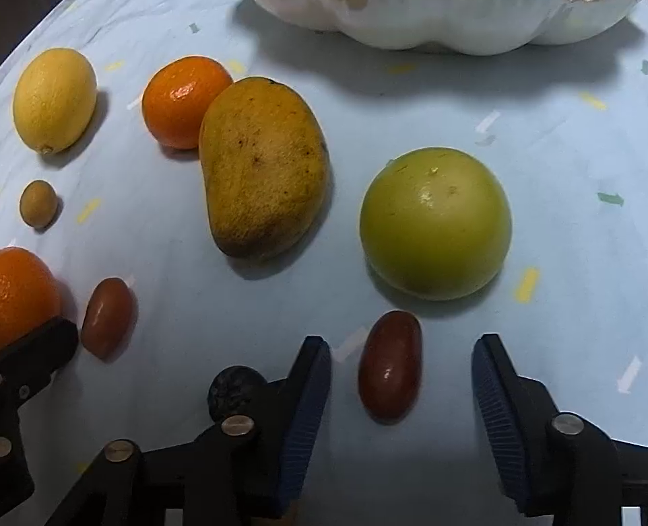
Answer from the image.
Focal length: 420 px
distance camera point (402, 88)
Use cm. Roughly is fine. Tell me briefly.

18 cm from the camera.

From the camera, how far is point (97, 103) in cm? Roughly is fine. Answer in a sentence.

That's 22 cm.

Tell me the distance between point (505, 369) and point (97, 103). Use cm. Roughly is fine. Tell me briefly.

roughly 25 cm

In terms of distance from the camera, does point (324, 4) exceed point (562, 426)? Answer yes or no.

yes

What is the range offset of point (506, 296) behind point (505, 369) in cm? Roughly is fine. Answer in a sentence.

That's about 3 cm.

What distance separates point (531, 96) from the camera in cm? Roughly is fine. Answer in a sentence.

That's 17 cm.

